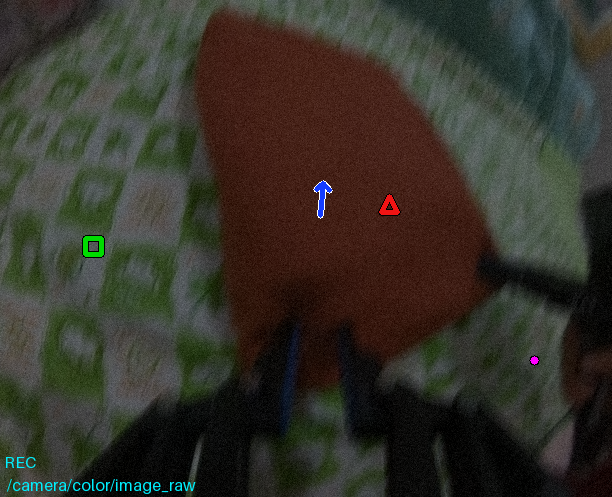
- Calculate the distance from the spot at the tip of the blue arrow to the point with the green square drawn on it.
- 5.1 in
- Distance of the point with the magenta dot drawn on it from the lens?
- 8.7 in
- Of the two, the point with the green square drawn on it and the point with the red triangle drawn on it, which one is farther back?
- the point with the red triangle drawn on it
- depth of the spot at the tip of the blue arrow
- 5.7 in
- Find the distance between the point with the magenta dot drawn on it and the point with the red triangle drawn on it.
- 11.2 in
